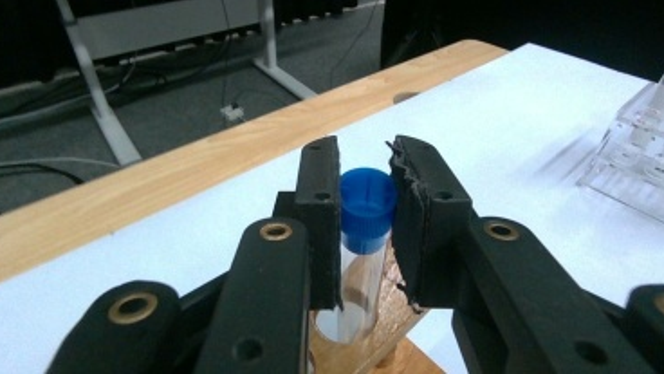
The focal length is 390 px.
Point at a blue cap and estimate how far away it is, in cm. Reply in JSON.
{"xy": [368, 194], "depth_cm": 9.1}
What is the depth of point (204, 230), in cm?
28.2
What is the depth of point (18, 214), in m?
0.316
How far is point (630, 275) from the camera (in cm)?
25.8
